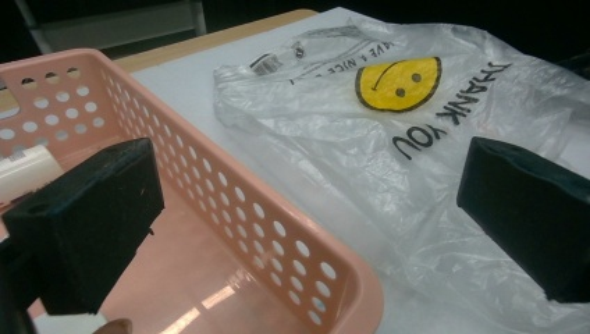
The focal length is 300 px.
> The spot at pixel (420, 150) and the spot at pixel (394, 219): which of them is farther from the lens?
The farther one is the spot at pixel (420, 150).
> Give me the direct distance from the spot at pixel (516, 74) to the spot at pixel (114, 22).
It's about 1.716 metres.
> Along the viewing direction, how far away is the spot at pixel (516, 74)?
Roughly 0.368 metres.
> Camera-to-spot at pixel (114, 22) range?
Somewhere near 1.478 metres.
